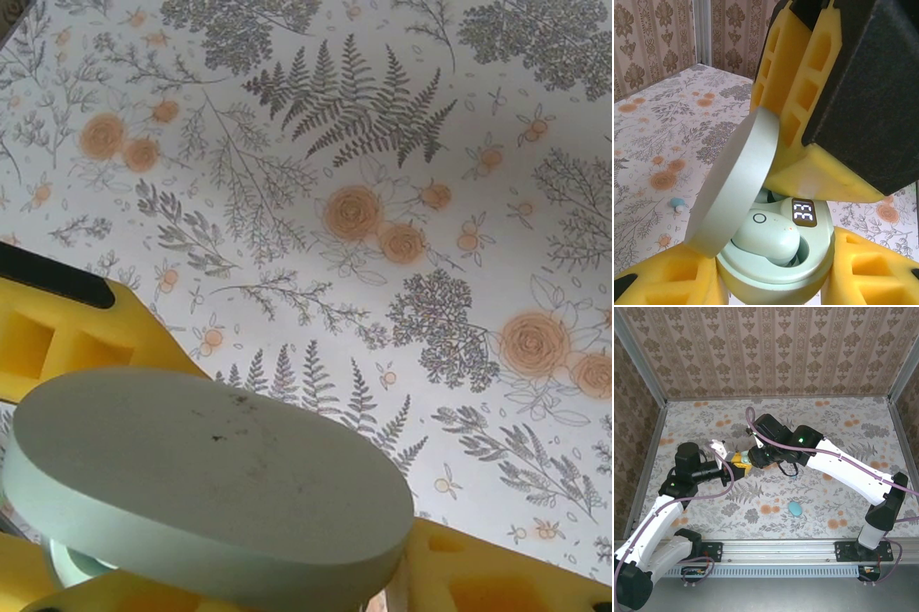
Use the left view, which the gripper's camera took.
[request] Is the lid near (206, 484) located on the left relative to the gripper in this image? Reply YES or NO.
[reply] YES
